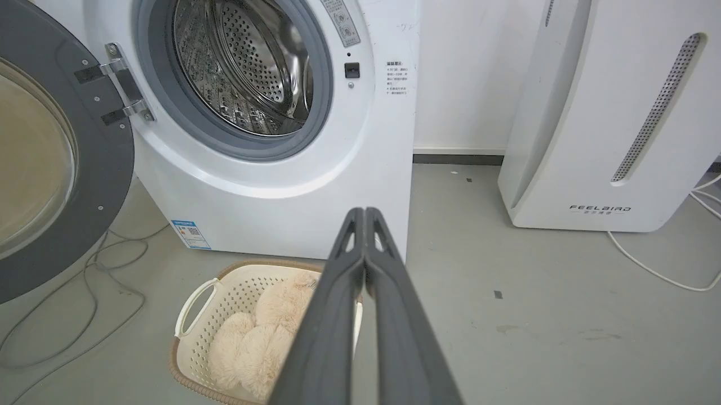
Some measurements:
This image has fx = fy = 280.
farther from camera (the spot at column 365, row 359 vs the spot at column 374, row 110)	spot at column 365, row 359
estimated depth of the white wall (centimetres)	82.9
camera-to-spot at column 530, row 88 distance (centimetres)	66.2
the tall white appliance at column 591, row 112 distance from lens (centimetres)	53.2
